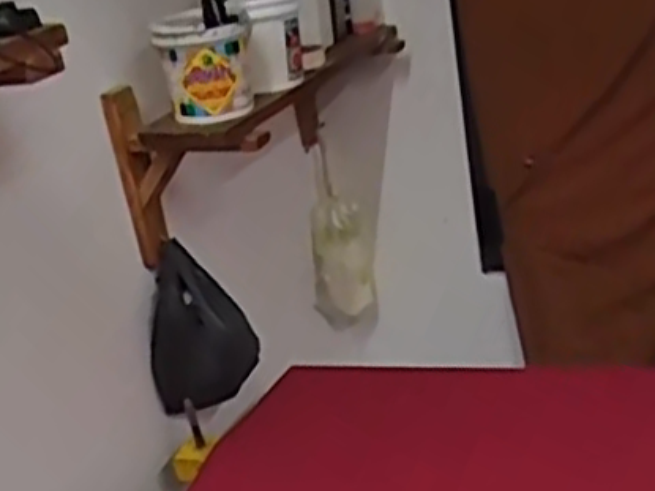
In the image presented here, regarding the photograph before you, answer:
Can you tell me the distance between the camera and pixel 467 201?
5.645 ft

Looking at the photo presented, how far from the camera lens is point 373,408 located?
1415mm

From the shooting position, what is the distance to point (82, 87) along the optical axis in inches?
49.35

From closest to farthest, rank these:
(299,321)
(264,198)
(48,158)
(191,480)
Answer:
(48,158), (191,480), (264,198), (299,321)

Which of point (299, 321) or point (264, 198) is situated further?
point (299, 321)

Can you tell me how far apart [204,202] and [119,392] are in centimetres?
41.7

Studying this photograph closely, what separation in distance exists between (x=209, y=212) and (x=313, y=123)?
0.801ft

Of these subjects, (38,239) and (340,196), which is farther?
(340,196)

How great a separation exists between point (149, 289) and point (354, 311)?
62.7cm

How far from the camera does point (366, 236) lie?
1.815 m

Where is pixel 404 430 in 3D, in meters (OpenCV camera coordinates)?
(0.110, 0.262, 1.408)

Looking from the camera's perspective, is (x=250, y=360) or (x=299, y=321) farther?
(x=299, y=321)

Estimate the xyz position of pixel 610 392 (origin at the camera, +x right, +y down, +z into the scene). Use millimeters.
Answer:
(364, 189, 1275)

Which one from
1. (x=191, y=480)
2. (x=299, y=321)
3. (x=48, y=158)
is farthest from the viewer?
(x=299, y=321)

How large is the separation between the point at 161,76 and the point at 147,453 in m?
0.523

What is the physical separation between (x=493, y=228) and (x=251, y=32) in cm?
72.8

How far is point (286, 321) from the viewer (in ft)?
6.110

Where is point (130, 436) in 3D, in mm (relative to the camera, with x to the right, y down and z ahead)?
(-268, 260, 1348)

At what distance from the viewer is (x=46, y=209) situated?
1217 millimetres

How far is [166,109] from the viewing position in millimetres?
1274

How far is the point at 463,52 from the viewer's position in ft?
5.505

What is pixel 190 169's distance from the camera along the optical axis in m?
1.589

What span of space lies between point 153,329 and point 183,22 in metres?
0.436
